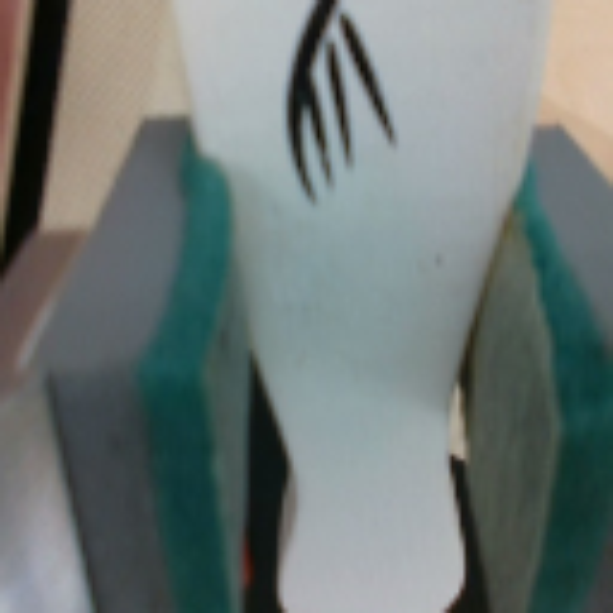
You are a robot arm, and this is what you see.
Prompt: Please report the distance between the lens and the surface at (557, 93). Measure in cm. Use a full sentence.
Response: From where the picture was taken, the surface at (557, 93) is about 26.1 cm away.

